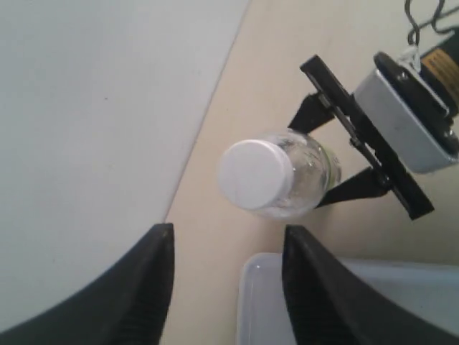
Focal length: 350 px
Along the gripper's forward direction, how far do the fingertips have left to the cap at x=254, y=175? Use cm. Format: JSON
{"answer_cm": 7.1}
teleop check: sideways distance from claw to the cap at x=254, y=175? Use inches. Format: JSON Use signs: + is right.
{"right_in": 0.5}
